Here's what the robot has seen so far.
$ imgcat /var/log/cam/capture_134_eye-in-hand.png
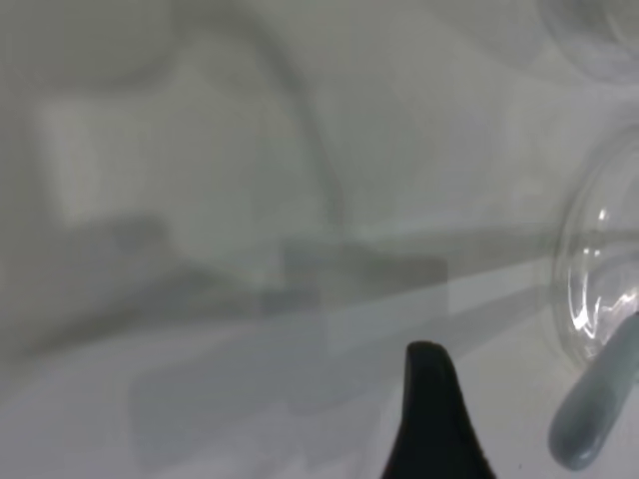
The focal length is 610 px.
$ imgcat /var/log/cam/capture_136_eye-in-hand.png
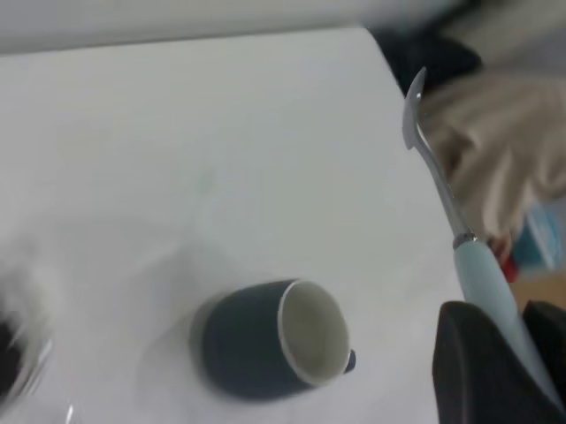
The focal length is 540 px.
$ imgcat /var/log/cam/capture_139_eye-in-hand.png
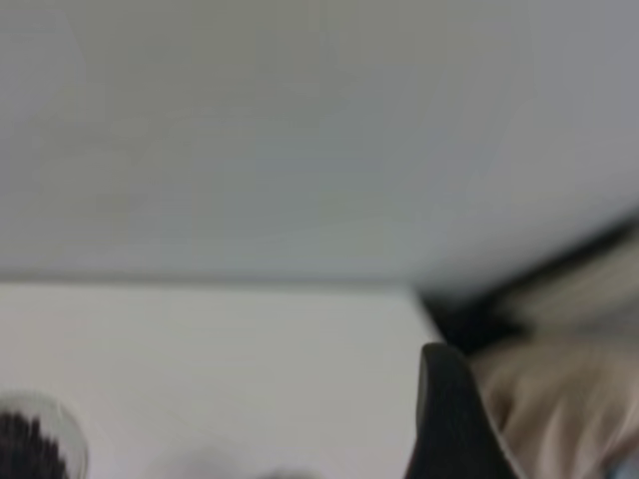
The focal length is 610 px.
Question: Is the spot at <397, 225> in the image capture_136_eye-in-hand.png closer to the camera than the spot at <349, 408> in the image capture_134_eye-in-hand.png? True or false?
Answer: False

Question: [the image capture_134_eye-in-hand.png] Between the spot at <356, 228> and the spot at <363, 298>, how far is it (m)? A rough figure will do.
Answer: 0.02 m

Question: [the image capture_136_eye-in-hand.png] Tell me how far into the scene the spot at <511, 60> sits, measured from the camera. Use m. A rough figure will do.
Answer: 1.35 m

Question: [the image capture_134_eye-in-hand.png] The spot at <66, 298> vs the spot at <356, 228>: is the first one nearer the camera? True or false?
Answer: True

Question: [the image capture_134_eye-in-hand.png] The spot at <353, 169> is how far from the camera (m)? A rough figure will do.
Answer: 0.15 m

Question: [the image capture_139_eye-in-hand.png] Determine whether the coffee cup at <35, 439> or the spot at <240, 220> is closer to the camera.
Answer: The coffee cup at <35, 439>

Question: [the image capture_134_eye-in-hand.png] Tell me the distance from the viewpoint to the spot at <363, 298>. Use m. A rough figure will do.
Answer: 0.16 m

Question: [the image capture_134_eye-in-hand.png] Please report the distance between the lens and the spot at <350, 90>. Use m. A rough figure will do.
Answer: 0.14 m

